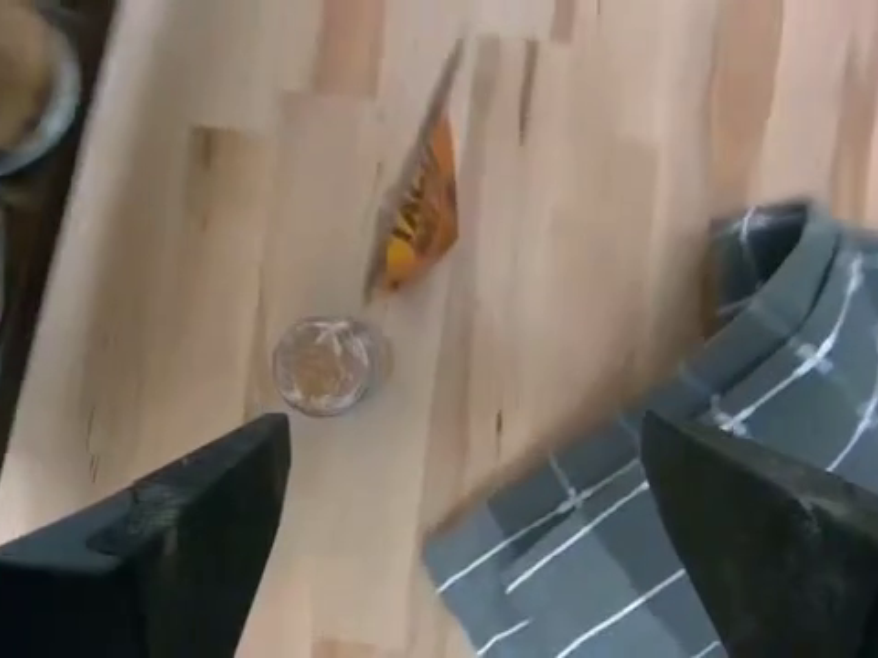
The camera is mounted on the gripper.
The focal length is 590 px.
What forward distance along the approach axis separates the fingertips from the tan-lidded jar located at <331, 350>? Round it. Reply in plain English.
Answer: 4in along the approach axis.
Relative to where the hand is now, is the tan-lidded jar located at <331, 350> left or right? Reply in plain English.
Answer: Left, as far as I can tell.
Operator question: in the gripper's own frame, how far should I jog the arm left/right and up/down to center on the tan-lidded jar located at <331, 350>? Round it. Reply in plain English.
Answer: You'd move 2in left and 1in down.
